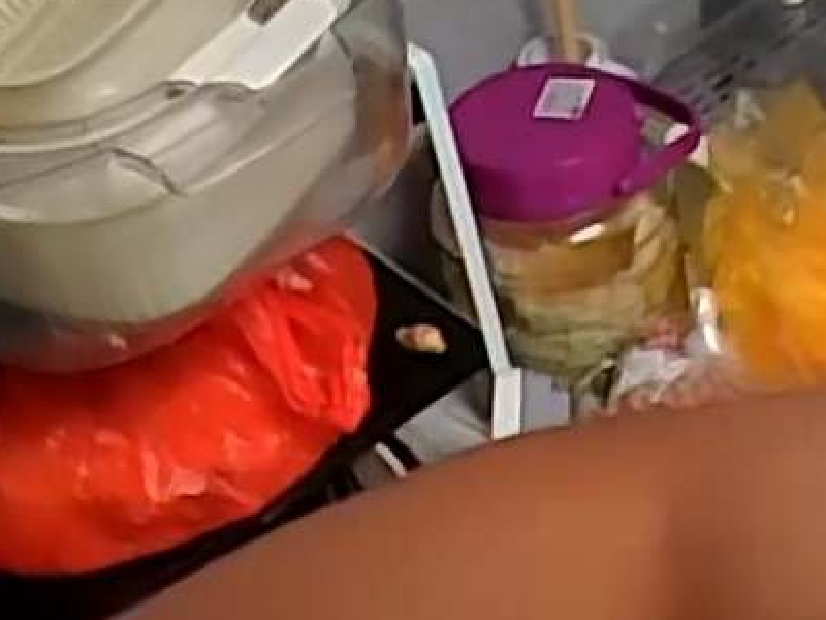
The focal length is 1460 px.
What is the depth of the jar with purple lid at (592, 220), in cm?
93.3
